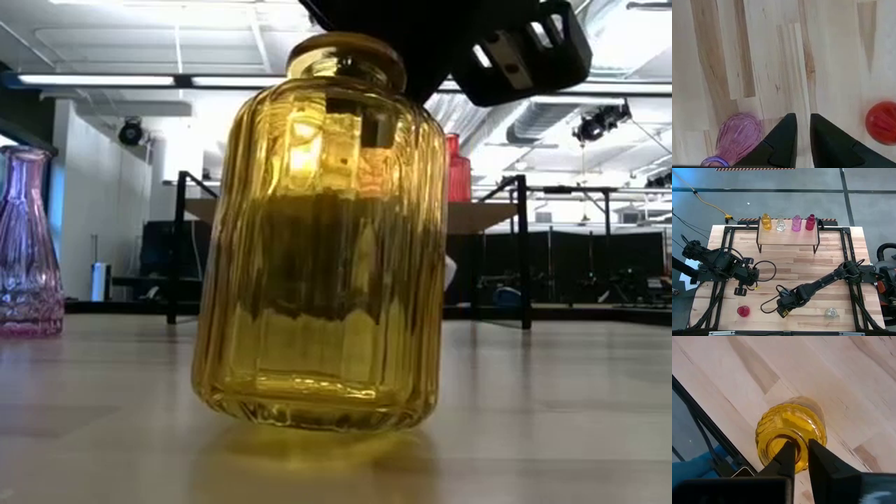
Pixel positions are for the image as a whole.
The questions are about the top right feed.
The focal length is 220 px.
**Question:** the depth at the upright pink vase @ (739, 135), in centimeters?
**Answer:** ~36.9 centimeters

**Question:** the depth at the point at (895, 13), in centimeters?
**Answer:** ~35.2 centimeters

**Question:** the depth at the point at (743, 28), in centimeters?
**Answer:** ~36.4 centimeters

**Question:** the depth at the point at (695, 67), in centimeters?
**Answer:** ~37.2 centimeters

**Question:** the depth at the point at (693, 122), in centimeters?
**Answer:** ~38.1 centimeters

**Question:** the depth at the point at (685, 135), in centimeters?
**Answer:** ~38.3 centimeters

